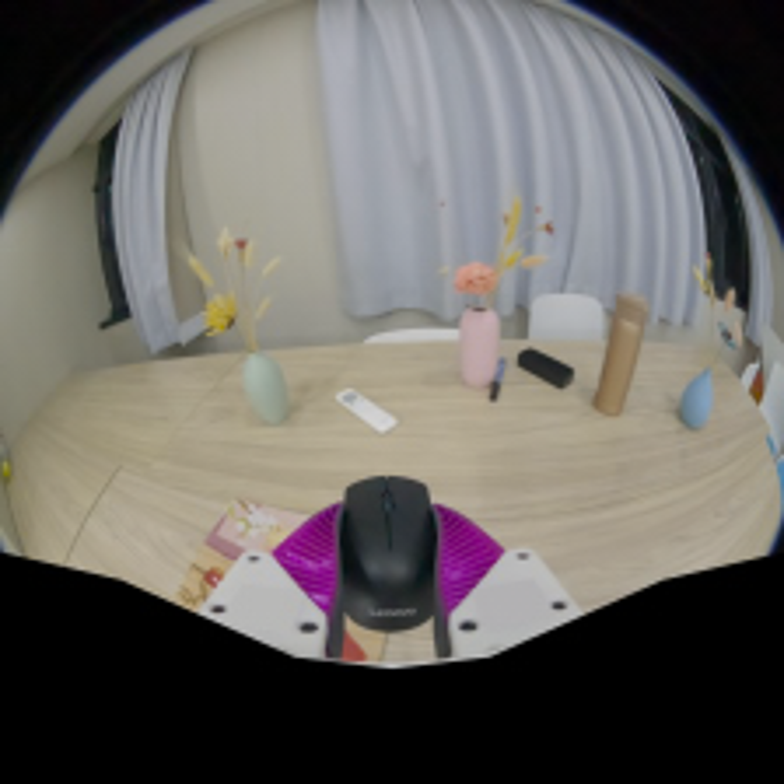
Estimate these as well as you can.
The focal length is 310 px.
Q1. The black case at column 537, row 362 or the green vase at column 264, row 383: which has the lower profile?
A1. The black case

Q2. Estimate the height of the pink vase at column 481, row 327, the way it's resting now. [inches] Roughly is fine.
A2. Approximately 6 in

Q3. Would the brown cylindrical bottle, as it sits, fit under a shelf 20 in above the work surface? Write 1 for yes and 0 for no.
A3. 1

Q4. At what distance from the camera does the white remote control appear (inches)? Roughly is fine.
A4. Approximately 21 in

